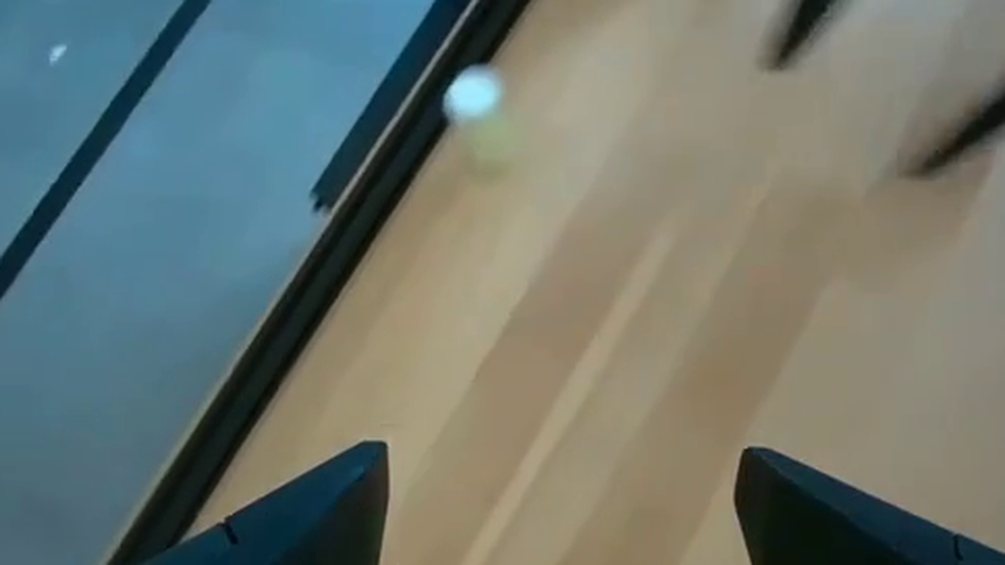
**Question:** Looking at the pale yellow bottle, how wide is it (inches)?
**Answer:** 1.1

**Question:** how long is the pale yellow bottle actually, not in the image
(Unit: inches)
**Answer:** 2.4

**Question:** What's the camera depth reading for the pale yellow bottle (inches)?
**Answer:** 14.0

